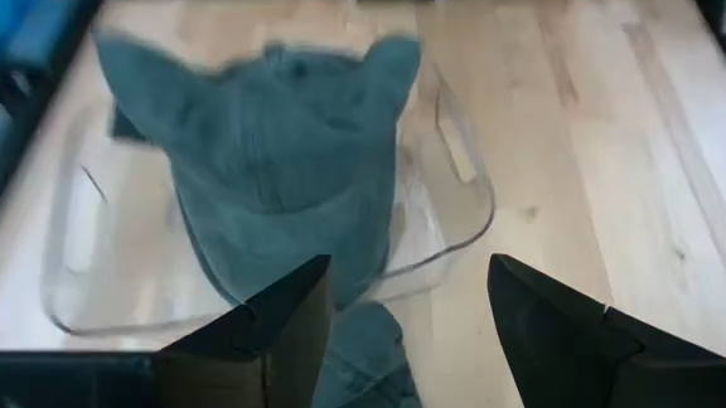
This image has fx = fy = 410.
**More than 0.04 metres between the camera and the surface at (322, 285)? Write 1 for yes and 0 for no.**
1

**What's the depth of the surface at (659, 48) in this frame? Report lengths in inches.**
16.7

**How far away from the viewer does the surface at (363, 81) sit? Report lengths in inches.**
8.8

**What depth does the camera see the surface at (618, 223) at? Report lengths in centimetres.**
32.8

